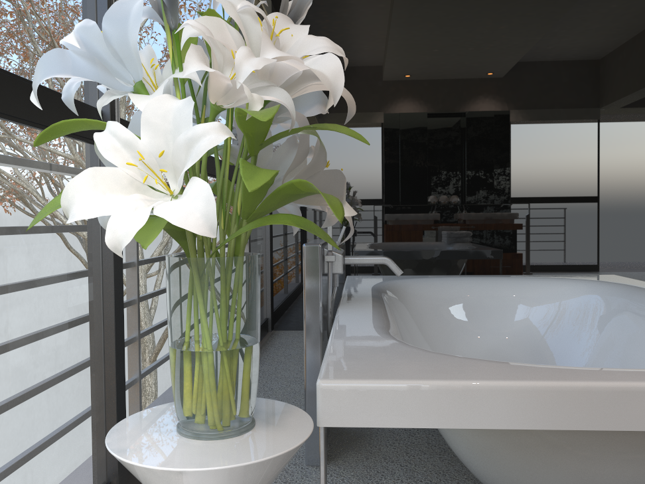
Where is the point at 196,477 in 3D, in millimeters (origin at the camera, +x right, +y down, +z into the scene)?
(-162, 300, 756)

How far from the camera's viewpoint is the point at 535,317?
2699 mm

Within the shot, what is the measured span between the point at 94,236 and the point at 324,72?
9.66ft

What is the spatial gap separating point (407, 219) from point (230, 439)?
3.39 meters

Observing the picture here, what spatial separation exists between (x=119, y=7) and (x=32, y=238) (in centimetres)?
152

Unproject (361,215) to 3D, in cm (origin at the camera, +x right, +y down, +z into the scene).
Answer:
(27, -19, 415)

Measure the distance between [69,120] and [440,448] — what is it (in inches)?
66.3

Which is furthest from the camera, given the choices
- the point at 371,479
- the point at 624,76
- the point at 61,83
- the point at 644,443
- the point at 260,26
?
the point at 61,83

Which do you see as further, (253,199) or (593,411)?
(593,411)

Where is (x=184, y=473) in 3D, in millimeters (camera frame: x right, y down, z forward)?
(-175, 293, 749)

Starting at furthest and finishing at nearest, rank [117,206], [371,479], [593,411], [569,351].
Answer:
[569,351] → [371,479] → [593,411] → [117,206]

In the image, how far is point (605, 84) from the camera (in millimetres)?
4001

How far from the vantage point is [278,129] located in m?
4.17

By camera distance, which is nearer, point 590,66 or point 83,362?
point 83,362

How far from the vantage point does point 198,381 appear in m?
0.83

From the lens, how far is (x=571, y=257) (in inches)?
160

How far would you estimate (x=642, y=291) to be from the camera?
90.9 inches

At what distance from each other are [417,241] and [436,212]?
241 millimetres

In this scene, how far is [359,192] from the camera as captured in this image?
4.14 metres

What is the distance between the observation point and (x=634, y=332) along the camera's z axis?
2216 millimetres

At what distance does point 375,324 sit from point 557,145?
297 centimetres

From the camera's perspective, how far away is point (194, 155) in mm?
692

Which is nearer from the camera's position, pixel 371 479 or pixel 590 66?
pixel 371 479
